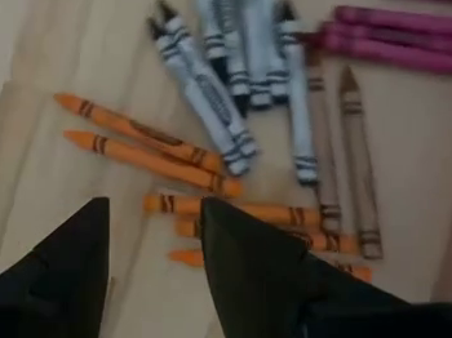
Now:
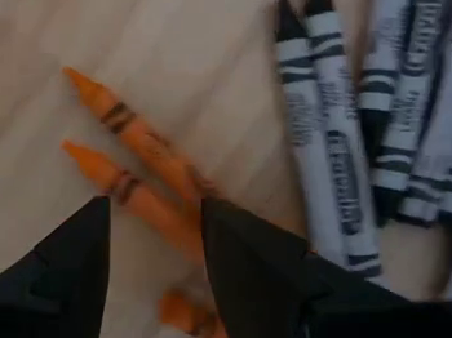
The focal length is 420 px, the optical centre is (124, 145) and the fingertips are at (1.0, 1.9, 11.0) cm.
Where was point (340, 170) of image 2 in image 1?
[209, 93]
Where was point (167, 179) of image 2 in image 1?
[121, 132]
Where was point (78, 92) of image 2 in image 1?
[62, 104]
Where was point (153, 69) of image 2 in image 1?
[97, 78]
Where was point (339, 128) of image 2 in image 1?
[201, 72]
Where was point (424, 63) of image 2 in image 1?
[232, 25]
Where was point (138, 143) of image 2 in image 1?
[101, 118]
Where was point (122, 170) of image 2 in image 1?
[96, 136]
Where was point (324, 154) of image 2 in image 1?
[198, 88]
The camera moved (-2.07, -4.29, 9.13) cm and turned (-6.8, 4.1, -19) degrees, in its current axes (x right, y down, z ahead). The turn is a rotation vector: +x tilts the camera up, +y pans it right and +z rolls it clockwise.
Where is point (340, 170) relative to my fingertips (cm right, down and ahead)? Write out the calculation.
Match in image 1: (209, 93)
Lens distortion: small
Corrected for the turn = (209, 93) rotated by (6.8, -4.1, 19) degrees = (200, 69)
Disparity in x = 200 - 340 = -140 px
Pixels from centre = 200 - 124 = 76 px
Depth = (focal length * move right - pixels from centre * move ahead) / disparity = (420 * (-2.07) - 76 * 9.13) / (-140) = (-869.4 - 693.88) / (-140) = -1563.28 / (-140) = 11.2 cm
Right of the camera = (x - centre x) * depth / focal length = (340 - 124) * 11.2 / 420 = 5.8 cm
Down from the camera = (y - centre y) * depth / focal length = (170 - 145) * 11.2 / 420 = 0.7 cm
Offset = (right, down, depth) - fingertips = (5.8, 0.7, 11.2) - (1.0, 1.9, 11.0) = (4.8, -1.2, 0.2) cm
Would the fingertips close on that exact spot? maybe
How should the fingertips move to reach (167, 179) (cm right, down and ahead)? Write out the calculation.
Match in image 1: (121, 132)
Lens distortion: small
Corrected for the turn = (121, 132) rotated by (6.8, -4.1, 19) degrees = (104, 77)
Disparity in y = 77 - 179 = -102 px
Pixels from centre = 77 - 145 = -68 px
Depth = (focal length * move down - pixels from centre * move ahead) / disparity = (420 * (-4.29) - (-68) * 9.13) / (-102) = (-1801.8 - (-620.84)) / (-102) = -1180.96 / (-102) = 11.6 cm
Right of the camera = (x - centre x) * depth / focal length = (167 - 124) * 11.6 / 420 = 1.2 cm
Down from the camera = (y - centre y) * depth / focal length = (179 - 145) * 11.6 / 420 = 0.9 cm
Offset = (right, down, depth) - fingertips = (1.2, 0.9, 11.6) - (1.0, 1.9, 11.0) = (0.2, -1.0, 0.6) cm
Would the fingertips close on that exact spot? maybe
